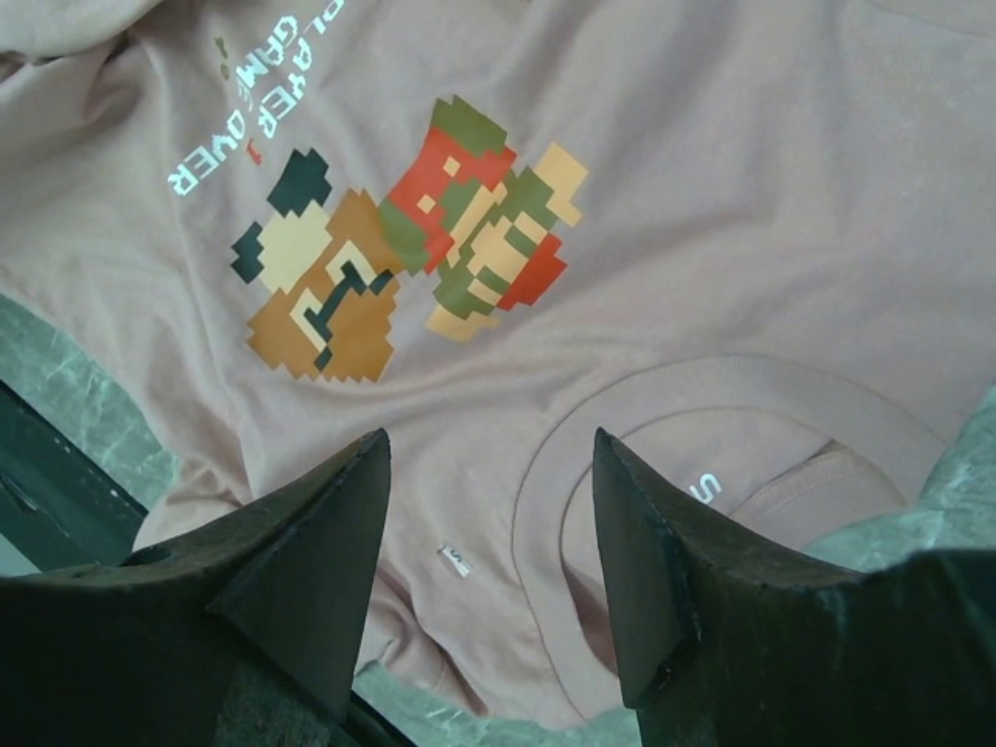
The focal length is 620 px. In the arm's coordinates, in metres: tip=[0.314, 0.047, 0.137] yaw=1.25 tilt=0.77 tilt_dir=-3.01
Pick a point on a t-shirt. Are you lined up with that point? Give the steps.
T-shirt: at (483, 229)
Where the gripper would land, going straight down: (615, 361)
Offset right in the picture ≈ -0.061 m
Offset up in the picture ≈ 0.056 m
Picture right, in the arm's axes = (cos(yaw), sin(yaw)) = (cos(1.25), sin(1.25)) = (0.315, 0.949)
Picture up, in the arm's axes = (-sin(yaw), cos(yaw)) = (-0.949, 0.315)
Move = offset right · picture right + offset up · picture up = -0.061 · (0.315, 0.949) + 0.056 · (-0.949, 0.315) = (-0.072, -0.040) m
Goal = tip + move = (0.314, 0.047) + (-0.072, -0.040) = (0.242, 0.007) m
Length of the move = √((-0.072)² + (-0.040)²) = 0.082 m
Lined up (within 0.02 m)? 0.082 ≥ 0.02, so no
